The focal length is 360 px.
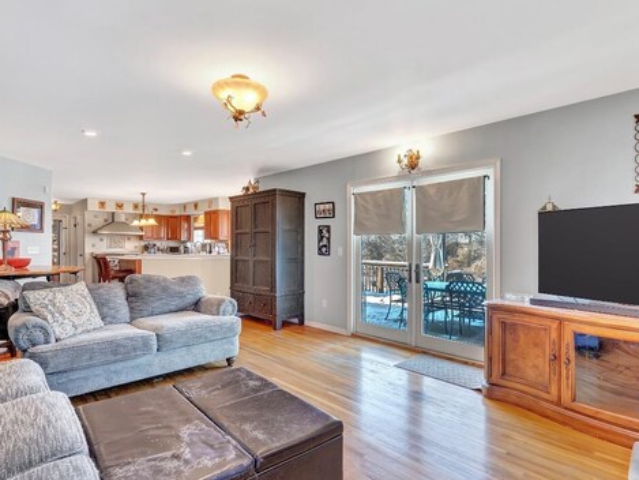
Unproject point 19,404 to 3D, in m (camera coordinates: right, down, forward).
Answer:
(-1.28, 0.70, 1.49)

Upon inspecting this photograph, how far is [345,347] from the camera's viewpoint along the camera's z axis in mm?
4518

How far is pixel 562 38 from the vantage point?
224 centimetres

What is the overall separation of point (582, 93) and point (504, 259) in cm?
155

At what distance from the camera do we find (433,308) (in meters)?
4.31

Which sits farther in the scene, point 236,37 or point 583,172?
point 583,172

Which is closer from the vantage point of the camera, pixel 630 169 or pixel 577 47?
pixel 577 47

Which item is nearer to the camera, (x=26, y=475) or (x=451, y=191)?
(x=26, y=475)

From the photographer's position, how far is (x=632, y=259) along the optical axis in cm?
245

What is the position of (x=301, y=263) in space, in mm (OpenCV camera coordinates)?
(-295, 386, 5767)

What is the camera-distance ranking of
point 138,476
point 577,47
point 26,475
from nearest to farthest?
point 26,475
point 138,476
point 577,47

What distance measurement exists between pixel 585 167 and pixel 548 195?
0.35m

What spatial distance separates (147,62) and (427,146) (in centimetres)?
304

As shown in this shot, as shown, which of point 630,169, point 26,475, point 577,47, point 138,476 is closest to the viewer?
point 26,475

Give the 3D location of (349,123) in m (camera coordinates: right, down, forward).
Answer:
(0.29, -1.17, 3.71)

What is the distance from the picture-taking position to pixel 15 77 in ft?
8.49

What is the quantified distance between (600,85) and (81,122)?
460 cm

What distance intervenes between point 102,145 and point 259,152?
194 cm

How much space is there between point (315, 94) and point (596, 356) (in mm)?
2808

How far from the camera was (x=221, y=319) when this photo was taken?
12.3 feet

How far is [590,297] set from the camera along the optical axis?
2.66 meters

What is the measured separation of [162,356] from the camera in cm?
327

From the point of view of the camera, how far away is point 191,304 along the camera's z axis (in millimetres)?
4142
